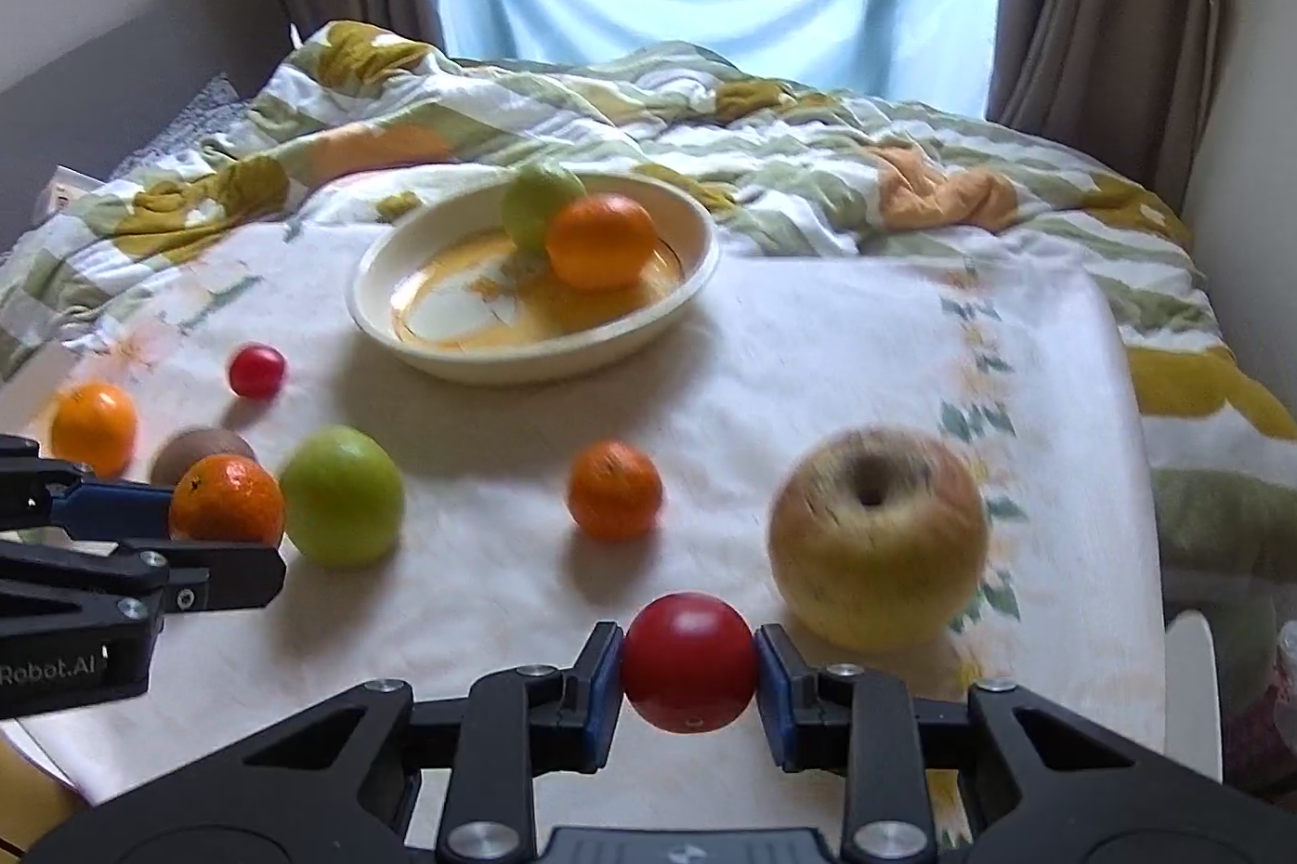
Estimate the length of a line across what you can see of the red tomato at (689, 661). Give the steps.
Physical size ≈ 2.7 cm
Edges: (689, 592), (689, 733)
Size in the image = 733 − 592 = 141 px
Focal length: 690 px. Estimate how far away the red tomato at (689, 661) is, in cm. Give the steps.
Distance = focal length × physical size / size in the image = 690 × 2.7 / 141 = 13.2 cm
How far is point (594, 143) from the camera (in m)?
0.859
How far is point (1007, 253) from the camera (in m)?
0.745
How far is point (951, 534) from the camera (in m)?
0.183
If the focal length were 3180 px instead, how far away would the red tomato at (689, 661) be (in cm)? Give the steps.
Distance = focal length × physical size / size in the image = 3180 × 2.7 / 141 = 60.9 cm
